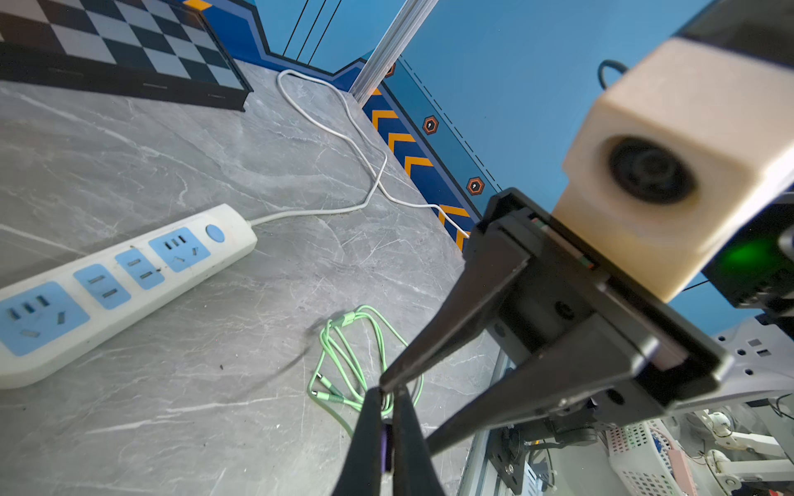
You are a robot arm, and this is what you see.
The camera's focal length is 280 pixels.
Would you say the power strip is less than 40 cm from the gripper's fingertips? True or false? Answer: True
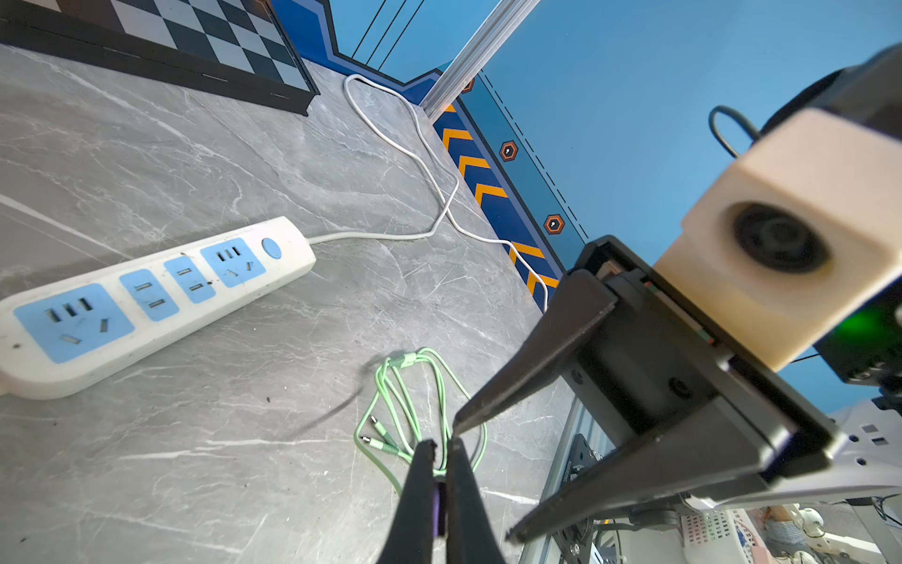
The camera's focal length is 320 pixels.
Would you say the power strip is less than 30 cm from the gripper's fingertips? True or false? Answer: True
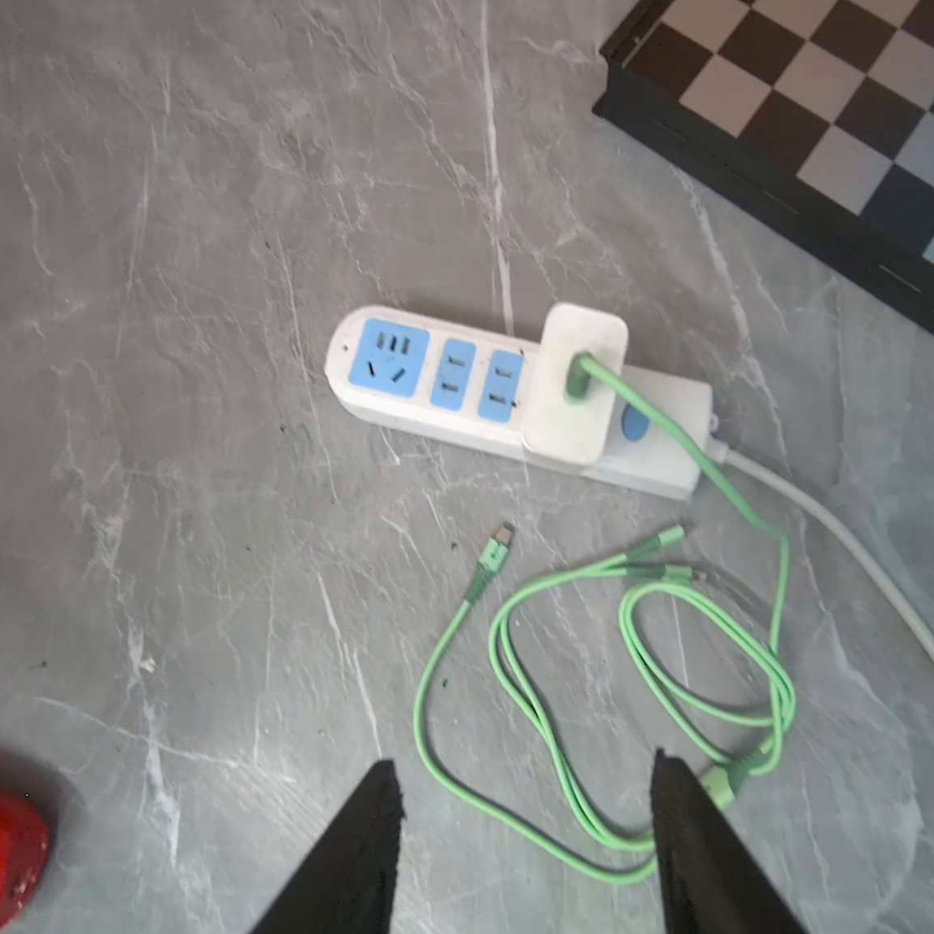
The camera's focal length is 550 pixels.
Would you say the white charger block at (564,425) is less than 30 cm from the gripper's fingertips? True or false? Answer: True
